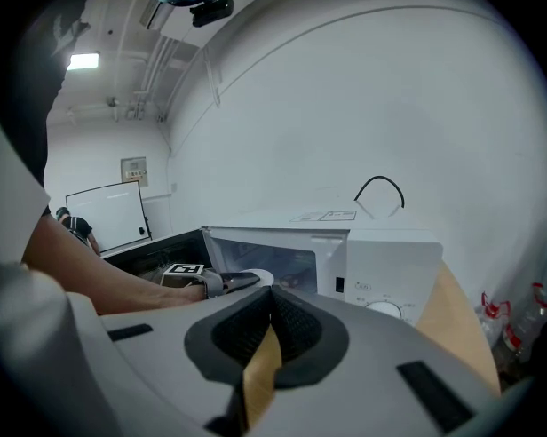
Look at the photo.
Input: How far is the dial at pixel (384, 306) from where the picture was taken? No need to be exact.
Output: around 0.08 m
Input: Say the depth of point (169, 297). No need to be exact.
Output: around 0.15 m
Input: Say the depth of point (329, 133). No need to be exact.
Output: around 0.54 m
